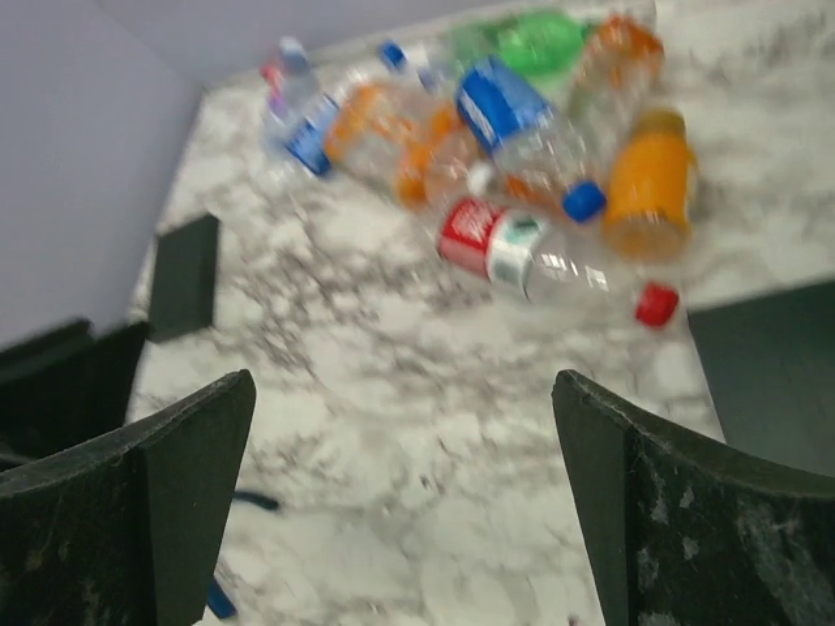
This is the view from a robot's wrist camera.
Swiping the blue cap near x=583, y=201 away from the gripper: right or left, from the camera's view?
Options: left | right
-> right
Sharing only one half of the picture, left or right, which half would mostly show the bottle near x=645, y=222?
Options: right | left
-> right
